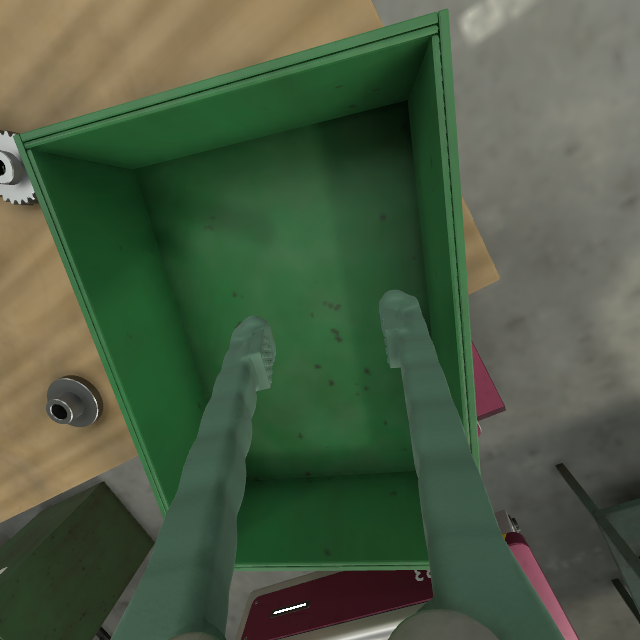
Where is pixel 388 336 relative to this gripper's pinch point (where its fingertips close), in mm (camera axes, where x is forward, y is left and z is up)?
(-39, -24, -3)

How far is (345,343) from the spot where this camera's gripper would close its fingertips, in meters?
0.14

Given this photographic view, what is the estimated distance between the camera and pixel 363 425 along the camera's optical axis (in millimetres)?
337

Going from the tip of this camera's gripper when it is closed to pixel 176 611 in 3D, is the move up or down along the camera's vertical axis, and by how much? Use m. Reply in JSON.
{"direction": "down", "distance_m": 0.043}

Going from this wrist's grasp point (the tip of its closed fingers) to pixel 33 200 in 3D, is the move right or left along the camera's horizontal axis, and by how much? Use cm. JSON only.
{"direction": "left", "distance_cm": 34.7}

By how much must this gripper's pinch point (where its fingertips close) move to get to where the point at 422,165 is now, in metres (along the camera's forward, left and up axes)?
(0.054, -0.066, 0.108)

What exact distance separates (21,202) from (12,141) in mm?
65

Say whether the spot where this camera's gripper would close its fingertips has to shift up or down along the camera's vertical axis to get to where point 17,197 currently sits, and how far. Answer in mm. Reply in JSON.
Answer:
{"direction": "up", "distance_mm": 148}

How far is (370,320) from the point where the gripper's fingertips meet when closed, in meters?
0.14

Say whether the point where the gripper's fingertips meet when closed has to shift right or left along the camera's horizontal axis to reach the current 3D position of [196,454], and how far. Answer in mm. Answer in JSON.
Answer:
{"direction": "left", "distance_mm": 36}

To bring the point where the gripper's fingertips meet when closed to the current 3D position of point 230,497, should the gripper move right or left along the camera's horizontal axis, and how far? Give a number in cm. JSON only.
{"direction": "left", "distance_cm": 2.5}

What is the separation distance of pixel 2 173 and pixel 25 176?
2.5 cm

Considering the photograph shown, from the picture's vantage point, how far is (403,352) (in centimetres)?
11.8

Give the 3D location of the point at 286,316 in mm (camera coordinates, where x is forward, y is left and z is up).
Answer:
(313, 31, 3)

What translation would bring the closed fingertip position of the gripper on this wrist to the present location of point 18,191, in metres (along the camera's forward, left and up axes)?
(0.221, 0.357, 0.155)

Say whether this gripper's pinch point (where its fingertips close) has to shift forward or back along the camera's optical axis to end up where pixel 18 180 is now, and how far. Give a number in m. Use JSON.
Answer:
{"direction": "forward", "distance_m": 0.213}

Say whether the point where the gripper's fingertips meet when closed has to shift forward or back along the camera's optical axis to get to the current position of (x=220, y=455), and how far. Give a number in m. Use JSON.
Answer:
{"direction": "back", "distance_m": 0.087}

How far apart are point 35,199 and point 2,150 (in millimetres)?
58

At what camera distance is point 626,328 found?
1.17 m

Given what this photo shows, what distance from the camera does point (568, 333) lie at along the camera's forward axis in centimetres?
120.0
